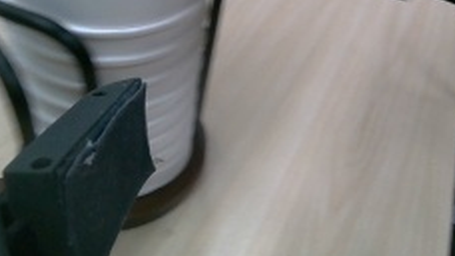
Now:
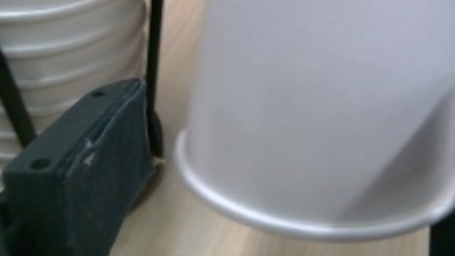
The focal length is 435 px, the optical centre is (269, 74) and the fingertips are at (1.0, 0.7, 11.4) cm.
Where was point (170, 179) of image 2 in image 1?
[212, 180]
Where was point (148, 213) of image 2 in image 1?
[191, 209]
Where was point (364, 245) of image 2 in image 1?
[386, 255]
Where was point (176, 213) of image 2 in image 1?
[216, 211]
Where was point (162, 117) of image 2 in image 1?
[211, 126]
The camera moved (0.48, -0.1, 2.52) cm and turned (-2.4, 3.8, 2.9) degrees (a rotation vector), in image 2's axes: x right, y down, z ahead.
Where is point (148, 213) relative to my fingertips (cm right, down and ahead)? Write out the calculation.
Same point in image 1: (191, 209)
Lens distortion: small
With the camera's turn undone = (191, 209) rotated by (2.4, -3.8, -2.9) degrees = (169, 195)
Parallax in x = 169 - 148 = 21 px
Pixels from centre = 169 - 269 = -100 px
Depth = (focal length * move right - pixels from centre * move ahead) / parallax = (435 * 0.48 - (-100) * 2.52) / 21 = (208.8 - (-252)) / 21 = 460.8 / 21 = 21.9 cm
Right of the camera = (x - centre x) * depth / focal length = (148 - 269) * 21.9 / 435 = -6.1 cm
Down from the camera = (y - centre y) * depth / focal length = (213 - 74) * 21.9 / 435 = 7.0 cm
From the fingertips = (right, down, depth) - fingertips = (-6.1, 7.0, 21.9) - (1.0, 0.7, 11.4) = (-7.1, 6.3, 10.5) cm
If I closed now, would that point be between the fingertips? no
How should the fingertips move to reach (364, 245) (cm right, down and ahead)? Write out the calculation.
Same point in image 1: (386, 255)
Lens distortion: small
With the camera's turn undone = (386, 255) rotated by (2.4, -3.8, -2.9) degrees = (362, 226)
Parallax in y = 226 - 245 = -19 px
Pixels from centre = 226 - 74 = 152 px
Depth = (focal length * move down - pixels from centre * move ahead) / parallax = (435 * (-0.1) - 152 * 2.52) / (-19) = (-43.5 - 383.04) / (-19) = -426.54 / (-19) = 22.4 cm
Right of the camera = (x - centre x) * depth / focal length = (364 - 269) * 22.4 / 435 = 4.9 cm
Down from the camera = (y - centre y) * depth / focal length = (245 - 74) * 22.4 / 435 = 8.8 cm
From the fingertips = (right, down, depth) - fingertips = (4.9, 8.8, 22.4) - (1.0, 0.7, 11.4) = (3.9, 8.1, 11.0) cm
If I closed now, would that point be between the fingertips? no
